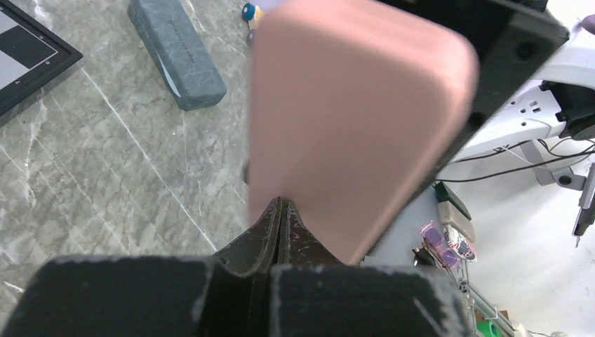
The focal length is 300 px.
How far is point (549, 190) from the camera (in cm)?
100.6
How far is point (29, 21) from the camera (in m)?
0.29
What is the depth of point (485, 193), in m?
1.06
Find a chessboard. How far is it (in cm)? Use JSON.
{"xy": [38, 55], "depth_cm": 28.8}
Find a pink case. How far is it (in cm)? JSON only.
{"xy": [364, 71], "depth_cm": 9.1}
